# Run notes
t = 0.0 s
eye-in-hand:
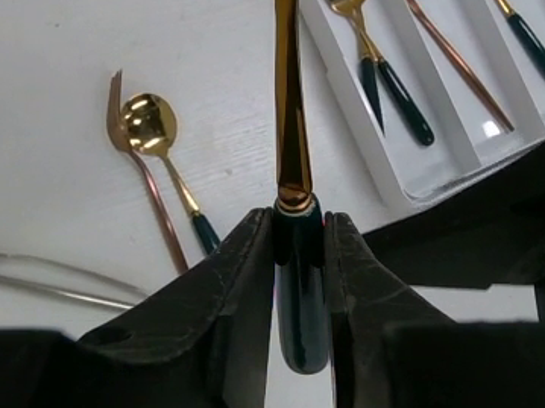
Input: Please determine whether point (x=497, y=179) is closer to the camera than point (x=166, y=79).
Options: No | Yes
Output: Yes
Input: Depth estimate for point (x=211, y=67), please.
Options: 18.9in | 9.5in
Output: 18.9in
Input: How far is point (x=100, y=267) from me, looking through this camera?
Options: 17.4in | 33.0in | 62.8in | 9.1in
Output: 17.4in
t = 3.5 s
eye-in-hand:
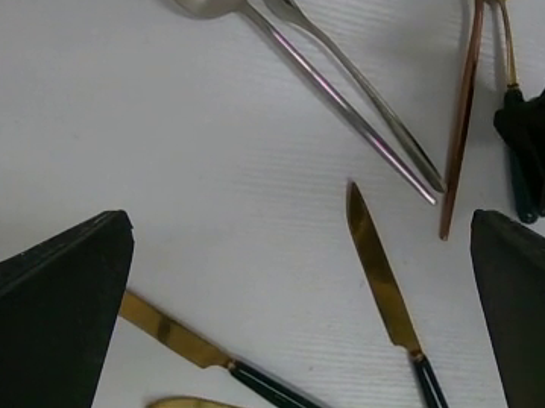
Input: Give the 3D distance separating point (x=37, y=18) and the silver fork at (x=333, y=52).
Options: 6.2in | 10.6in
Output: 6.2in
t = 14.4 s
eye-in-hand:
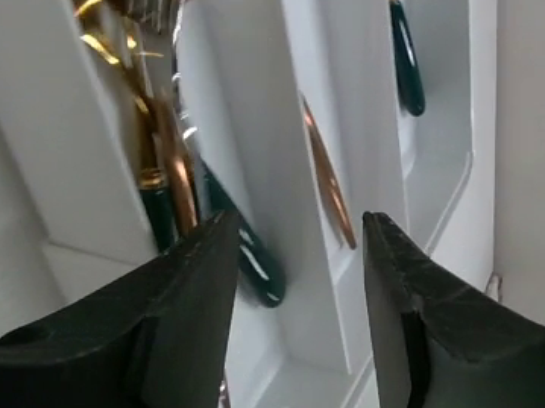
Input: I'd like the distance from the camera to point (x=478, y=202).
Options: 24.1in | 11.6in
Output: 24.1in
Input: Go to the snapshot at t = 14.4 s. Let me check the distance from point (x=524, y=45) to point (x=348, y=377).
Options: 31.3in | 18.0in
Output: 18.0in
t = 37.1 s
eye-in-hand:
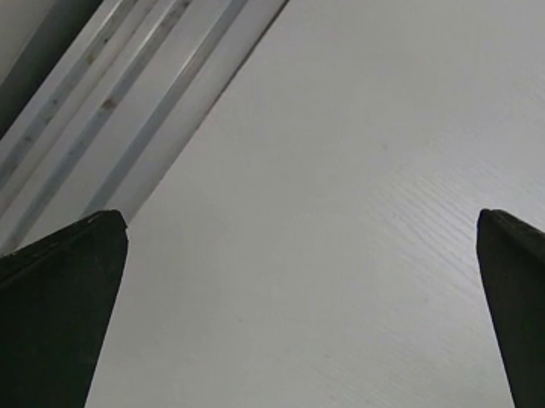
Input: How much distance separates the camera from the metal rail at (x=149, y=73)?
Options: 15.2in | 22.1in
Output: 15.2in
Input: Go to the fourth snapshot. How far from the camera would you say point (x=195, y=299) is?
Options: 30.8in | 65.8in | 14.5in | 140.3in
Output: 14.5in
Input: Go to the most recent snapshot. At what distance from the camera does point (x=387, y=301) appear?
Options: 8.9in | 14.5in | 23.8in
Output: 14.5in
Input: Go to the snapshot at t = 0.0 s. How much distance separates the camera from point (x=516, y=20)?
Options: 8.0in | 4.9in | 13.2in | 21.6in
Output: 21.6in
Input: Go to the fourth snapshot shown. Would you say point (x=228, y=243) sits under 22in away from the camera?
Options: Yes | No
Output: Yes
